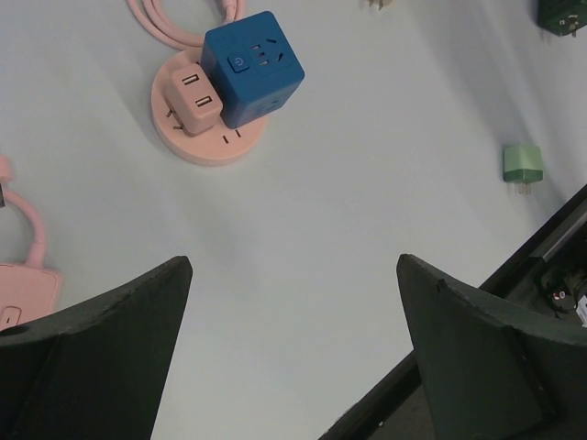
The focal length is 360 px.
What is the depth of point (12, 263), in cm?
27.2
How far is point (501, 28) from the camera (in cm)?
47.6
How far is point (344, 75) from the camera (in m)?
0.387
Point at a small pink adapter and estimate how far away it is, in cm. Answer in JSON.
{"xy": [195, 98], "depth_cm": 26.0}
